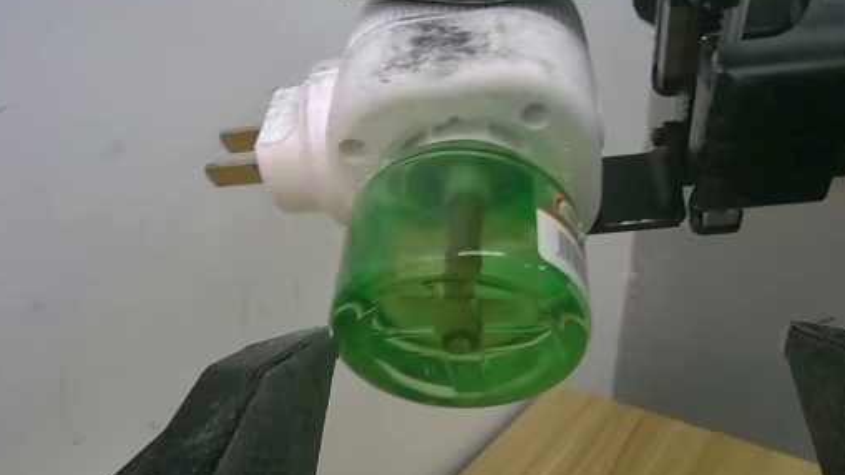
[request] In this image, is the green bottle narrower than 2 cm?
(1) Yes
(2) No
[reply] (2) No
